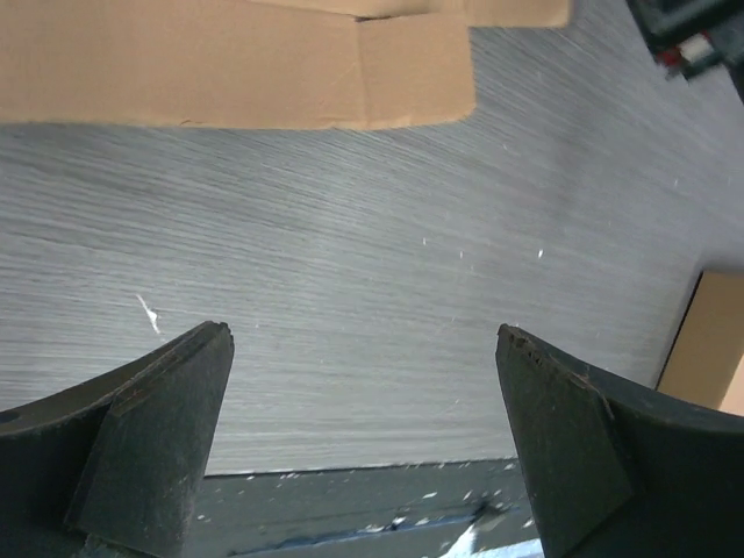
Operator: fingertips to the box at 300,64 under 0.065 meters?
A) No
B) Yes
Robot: A
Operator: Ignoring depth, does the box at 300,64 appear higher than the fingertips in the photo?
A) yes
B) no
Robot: A
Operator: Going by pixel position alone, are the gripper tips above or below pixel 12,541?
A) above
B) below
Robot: A
